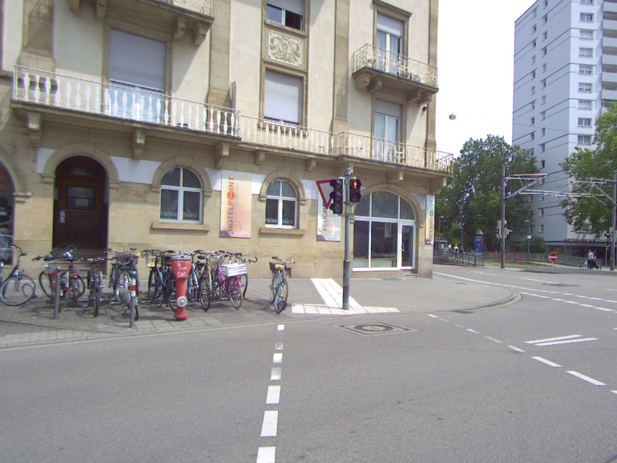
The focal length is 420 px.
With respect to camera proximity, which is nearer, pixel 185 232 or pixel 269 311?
pixel 269 311

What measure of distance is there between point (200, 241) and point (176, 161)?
2.61 meters

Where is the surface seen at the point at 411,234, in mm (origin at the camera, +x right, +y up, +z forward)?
(4816, -124, 19259)

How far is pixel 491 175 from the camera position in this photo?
7075 cm

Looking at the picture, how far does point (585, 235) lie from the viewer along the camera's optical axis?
64117 millimetres

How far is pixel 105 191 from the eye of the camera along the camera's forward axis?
44.5ft

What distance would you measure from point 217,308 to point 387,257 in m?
10.9

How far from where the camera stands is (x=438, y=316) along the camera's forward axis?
928 cm

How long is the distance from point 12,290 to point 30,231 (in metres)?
2.29

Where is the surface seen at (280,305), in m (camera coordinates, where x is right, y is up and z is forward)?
(-0.61, -1.53, 9.06)

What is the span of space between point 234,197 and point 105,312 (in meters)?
7.07

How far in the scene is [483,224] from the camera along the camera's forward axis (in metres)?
72.7

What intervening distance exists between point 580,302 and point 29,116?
1582 centimetres

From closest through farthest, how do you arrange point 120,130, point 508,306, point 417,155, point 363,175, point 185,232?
point 508,306 < point 120,130 < point 185,232 < point 363,175 < point 417,155

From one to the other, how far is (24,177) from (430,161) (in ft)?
50.9

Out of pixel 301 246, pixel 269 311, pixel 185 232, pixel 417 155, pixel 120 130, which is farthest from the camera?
pixel 417 155

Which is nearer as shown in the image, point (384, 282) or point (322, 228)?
point (384, 282)

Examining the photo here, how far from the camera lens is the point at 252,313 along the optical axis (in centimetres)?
897

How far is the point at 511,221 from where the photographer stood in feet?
239

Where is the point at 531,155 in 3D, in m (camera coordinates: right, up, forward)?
(38.96, 12.78, 71.53)

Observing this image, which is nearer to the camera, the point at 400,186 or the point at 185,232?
the point at 185,232

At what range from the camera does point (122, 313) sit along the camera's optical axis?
8646 millimetres

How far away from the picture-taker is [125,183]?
13183 mm
